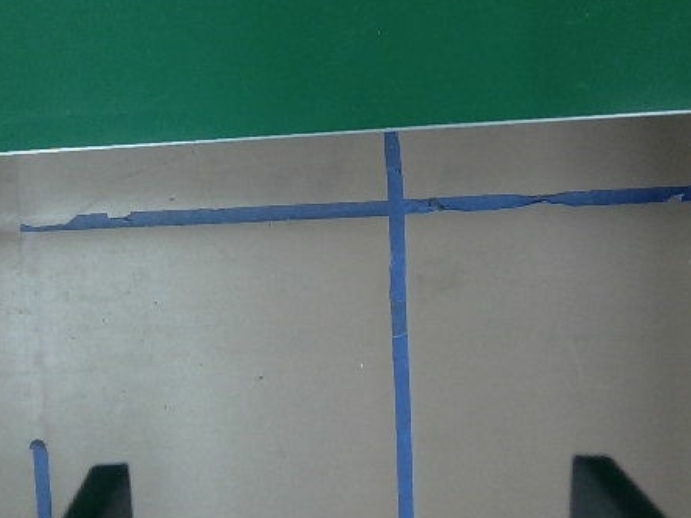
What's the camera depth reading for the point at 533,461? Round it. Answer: 50 cm
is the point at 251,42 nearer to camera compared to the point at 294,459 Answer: Yes
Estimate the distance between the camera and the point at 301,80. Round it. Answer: 39 cm
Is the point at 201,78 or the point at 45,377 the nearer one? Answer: The point at 201,78
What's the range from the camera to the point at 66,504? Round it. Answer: 49 cm
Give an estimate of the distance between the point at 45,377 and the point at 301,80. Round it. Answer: 27 cm
